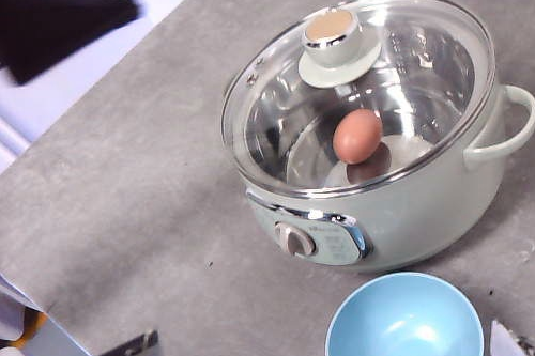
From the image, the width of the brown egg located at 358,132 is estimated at 5.2cm.
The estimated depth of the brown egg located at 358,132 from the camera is 45.1cm.
